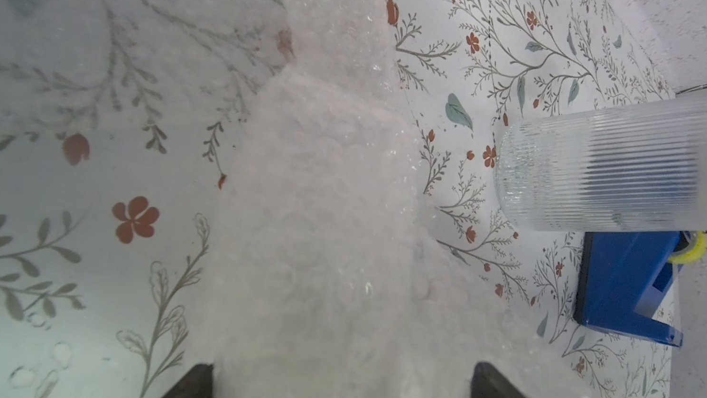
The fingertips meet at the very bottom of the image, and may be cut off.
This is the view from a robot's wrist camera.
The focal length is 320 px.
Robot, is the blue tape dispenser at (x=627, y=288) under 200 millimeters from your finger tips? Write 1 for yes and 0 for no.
0
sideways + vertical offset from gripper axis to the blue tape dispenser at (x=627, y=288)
254 millimeters to the right and 113 millimeters down
